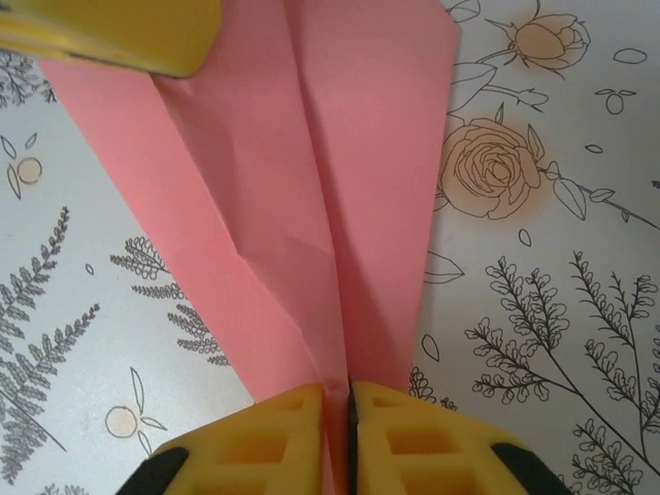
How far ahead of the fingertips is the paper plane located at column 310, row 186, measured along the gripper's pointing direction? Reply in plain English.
The remaining forward travel before the fingers are even with the paper plane located at column 310, row 186 is 2.8 cm.
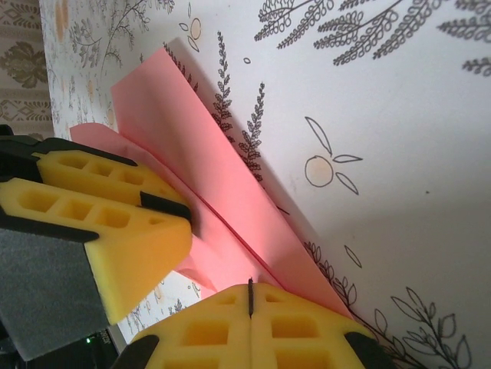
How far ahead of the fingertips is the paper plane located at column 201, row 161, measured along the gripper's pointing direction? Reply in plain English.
The remaining forward travel before the fingers are even with the paper plane located at column 201, row 161 is 3.4 cm.
